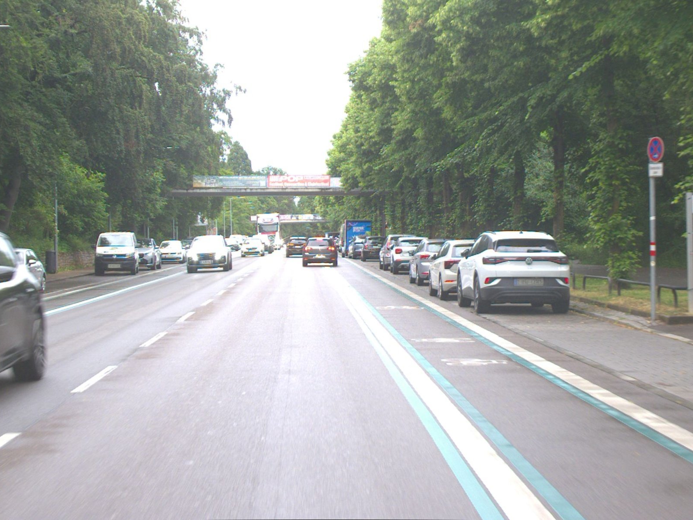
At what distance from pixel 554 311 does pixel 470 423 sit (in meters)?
18.0

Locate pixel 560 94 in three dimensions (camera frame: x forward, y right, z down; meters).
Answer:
(34.32, 4.95, -3.79)

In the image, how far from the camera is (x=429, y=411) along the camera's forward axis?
510 inches

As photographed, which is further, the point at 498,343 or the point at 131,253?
the point at 131,253

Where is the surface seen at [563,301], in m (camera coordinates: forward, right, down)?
(29.08, 4.24, 0.81)

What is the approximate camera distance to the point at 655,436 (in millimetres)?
11356

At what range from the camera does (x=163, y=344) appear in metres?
20.6

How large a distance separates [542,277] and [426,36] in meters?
16.7

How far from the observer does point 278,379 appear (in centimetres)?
1584

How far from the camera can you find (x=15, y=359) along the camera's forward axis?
14.1 m

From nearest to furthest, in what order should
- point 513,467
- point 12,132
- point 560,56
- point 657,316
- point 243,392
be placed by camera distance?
point 513,467
point 243,392
point 657,316
point 560,56
point 12,132

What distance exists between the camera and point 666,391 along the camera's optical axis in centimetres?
1489

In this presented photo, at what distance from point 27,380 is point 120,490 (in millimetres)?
7226

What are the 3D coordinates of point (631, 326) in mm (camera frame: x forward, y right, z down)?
(25152, 4821, 1123)

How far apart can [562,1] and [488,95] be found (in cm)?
1743

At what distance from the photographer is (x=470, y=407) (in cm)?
1321

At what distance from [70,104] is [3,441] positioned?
47807 mm

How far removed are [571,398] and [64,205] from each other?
5667 centimetres

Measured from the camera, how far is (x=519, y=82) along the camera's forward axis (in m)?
40.0

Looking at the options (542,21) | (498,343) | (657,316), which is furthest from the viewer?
(542,21)

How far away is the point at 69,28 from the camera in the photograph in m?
59.8

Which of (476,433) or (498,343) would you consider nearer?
(476,433)

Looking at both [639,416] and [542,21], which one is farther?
[542,21]
